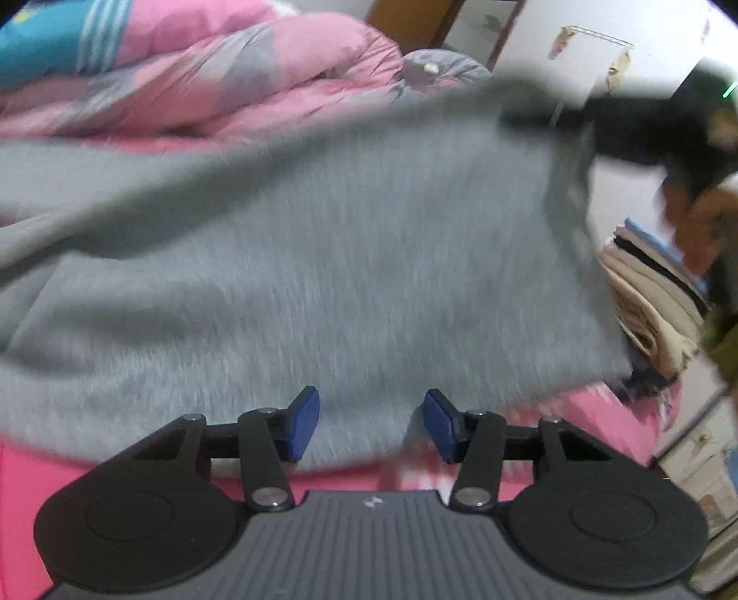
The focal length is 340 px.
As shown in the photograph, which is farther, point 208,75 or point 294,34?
point 294,34

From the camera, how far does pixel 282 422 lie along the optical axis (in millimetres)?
100

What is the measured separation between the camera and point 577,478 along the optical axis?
0.061 meters

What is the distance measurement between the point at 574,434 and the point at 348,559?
71 millimetres

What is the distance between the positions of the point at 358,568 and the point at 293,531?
0.015 meters

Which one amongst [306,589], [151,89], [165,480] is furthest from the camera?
[151,89]

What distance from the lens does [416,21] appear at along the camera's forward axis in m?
1.918

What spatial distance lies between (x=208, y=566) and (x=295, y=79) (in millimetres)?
763

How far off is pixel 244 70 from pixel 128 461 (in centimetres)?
66.4

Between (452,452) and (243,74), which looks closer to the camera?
(452,452)

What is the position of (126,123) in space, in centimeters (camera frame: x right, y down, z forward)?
(-38.9, -30.7, 37.8)

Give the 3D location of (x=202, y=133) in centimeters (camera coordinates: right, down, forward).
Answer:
(-30.3, -32.9, 50.4)

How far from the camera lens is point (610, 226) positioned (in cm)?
130.8

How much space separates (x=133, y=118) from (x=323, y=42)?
0.457 meters

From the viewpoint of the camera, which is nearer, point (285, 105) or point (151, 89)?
point (151, 89)

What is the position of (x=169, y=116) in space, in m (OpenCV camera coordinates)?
(-0.337, -0.333, 0.429)

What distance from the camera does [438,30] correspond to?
211.8 centimetres

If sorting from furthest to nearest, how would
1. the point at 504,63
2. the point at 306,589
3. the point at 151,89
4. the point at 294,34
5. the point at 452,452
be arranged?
the point at 504,63 > the point at 294,34 > the point at 151,89 > the point at 452,452 > the point at 306,589

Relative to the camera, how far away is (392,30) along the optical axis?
1.886 m

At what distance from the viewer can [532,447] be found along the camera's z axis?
0.086 m

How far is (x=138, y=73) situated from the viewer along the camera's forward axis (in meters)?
0.361

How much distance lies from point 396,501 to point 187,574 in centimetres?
4.3

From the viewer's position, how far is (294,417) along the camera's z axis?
0.341ft
